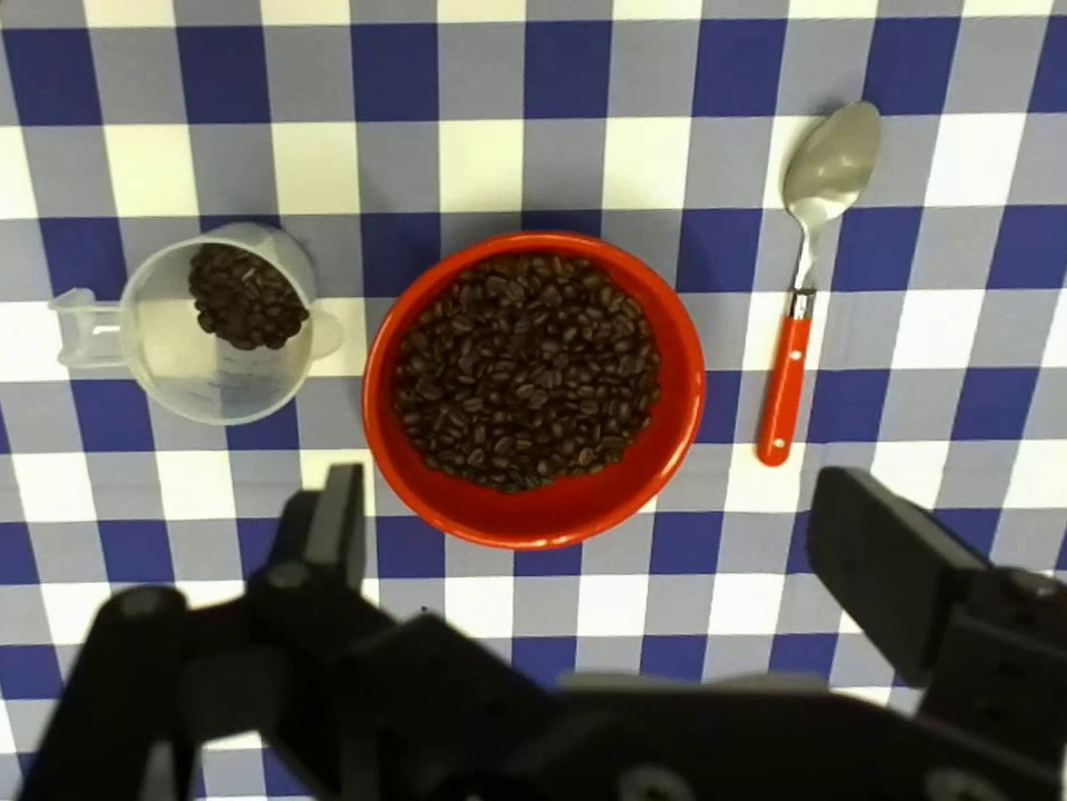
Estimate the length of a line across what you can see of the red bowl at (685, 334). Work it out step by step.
Real size ~ 16.3 cm
Opposite edges: (361, 391), (704, 391)
Size in pixels = 704 - 361 = 343 px
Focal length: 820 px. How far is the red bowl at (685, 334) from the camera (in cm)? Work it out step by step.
Distance = focal length * real size / size in pixels = 820 * 16.3 / 343 = 39.0 cm
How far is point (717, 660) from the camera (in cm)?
51.4
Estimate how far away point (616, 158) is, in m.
0.403
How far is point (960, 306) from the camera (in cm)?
43.0
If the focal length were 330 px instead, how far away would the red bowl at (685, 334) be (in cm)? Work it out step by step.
Distance = focal length * real size / size in pixels = 330 * 16.3 / 343 = 15.7 cm
